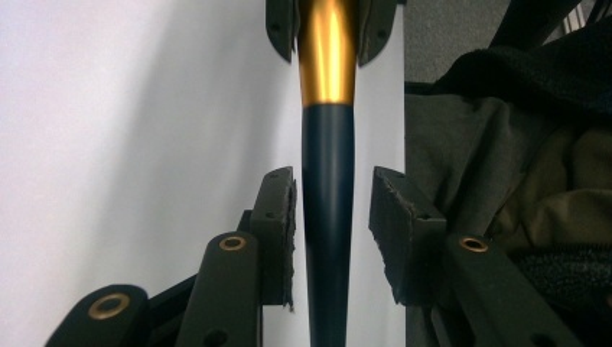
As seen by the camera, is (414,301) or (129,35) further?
(129,35)

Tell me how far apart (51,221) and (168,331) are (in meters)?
0.16

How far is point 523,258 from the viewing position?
24.5cm

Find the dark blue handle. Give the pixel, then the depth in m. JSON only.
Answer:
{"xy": [328, 217], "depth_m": 0.089}

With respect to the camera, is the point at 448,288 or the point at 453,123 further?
the point at 453,123

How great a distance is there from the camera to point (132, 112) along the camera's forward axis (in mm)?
202

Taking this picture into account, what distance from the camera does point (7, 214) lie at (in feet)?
0.58

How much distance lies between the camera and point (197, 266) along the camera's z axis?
174 mm

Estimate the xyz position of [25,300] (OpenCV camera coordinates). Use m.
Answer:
(-0.147, 0.066, 0.163)

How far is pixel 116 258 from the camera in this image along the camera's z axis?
6.80 inches

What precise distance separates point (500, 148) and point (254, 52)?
0.793ft

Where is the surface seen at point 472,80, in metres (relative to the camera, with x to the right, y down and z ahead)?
(0.193, -0.108, 0.361)

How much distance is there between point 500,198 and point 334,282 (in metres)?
0.26

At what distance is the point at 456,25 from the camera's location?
1161mm

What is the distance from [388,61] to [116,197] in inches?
8.02

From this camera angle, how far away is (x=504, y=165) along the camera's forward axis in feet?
0.95

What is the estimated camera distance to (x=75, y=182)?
184 millimetres

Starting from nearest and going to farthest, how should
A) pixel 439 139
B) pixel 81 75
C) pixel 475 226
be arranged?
pixel 81 75 < pixel 475 226 < pixel 439 139
